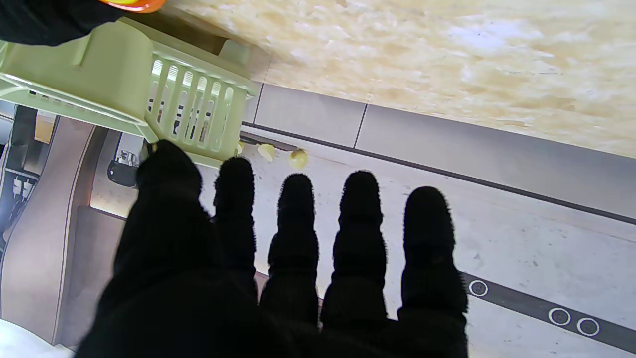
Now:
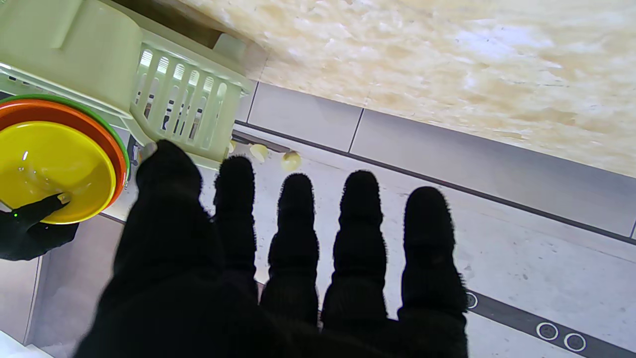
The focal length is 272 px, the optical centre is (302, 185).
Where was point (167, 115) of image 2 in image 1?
[177, 120]
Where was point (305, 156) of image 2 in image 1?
[312, 154]
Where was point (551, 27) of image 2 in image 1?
[538, 19]
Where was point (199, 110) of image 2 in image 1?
[208, 114]
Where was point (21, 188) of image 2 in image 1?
moved
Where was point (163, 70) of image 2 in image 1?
[173, 78]
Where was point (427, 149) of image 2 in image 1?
[431, 141]
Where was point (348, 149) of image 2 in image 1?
[353, 145]
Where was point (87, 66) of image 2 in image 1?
[104, 80]
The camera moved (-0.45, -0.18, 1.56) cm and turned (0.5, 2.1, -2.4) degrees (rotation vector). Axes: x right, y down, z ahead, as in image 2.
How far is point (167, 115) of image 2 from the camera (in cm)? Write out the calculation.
Match in image 1: (177, 120)
Lens distortion: small
Without the rotation = (177, 120) rotated by (-0.5, -2.1, 2.4) degrees = (168, 116)
Parallax in x = 168 − 167 = 1 px, too small to triangulate
Estimated depth ≈ 36.4 cm
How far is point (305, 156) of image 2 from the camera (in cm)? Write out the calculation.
Match in image 1: (312, 154)
Lens distortion: small
Without the rotation = (312, 154) rotated by (-0.5, -2.1, 2.4) degrees = (303, 157)
Parallax in x = 303 − 305 = -2 px, too small to triangulate
Estimated depth ≈ 58.1 cm
